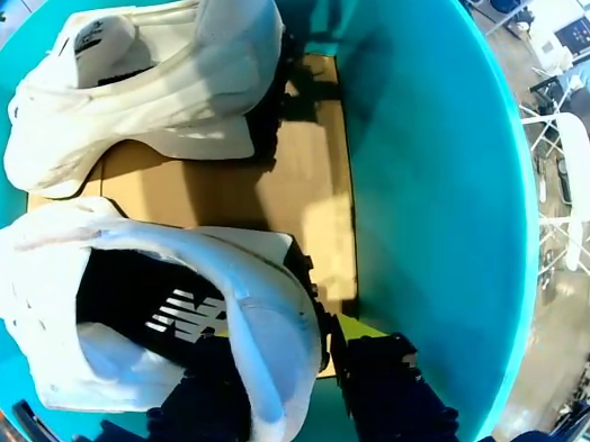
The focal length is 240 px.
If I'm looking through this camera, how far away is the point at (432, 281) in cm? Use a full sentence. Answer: As far as I can tell, the point at (432, 281) is 8.5 centimeters from the camera.
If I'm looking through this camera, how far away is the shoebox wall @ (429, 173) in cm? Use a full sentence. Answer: As far as I can tell, the shoebox wall @ (429, 173) is 8.5 centimeters from the camera.
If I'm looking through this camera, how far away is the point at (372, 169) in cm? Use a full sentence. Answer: As far as I can tell, the point at (372, 169) is 13.9 centimeters from the camera.
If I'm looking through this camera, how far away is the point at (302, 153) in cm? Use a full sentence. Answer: As far as I can tell, the point at (302, 153) is 17.3 centimeters from the camera.
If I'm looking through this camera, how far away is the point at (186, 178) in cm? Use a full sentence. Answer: As far as I can tell, the point at (186, 178) is 16.4 centimeters from the camera.
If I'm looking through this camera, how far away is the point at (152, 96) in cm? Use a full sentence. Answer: As far as I can tell, the point at (152, 96) is 8.4 centimeters from the camera.
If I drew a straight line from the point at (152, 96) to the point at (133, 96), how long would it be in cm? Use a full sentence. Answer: Taking depth into account, the point at (152, 96) and the point at (133, 96) are 1.0 centimeters apart.
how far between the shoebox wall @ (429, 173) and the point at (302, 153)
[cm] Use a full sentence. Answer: The shoebox wall @ (429, 173) and the point at (302, 153) are 10.6 centimeters apart.
